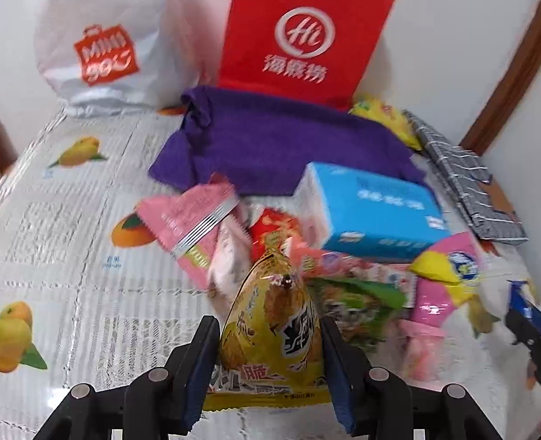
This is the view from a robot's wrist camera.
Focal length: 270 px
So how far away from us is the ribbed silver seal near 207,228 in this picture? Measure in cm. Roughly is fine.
19 cm
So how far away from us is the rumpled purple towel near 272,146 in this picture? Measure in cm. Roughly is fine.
35 cm
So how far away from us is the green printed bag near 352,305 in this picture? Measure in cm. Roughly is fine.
16 cm
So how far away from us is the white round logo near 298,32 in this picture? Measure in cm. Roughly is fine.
33 cm
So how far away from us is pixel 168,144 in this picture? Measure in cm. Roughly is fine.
25 cm
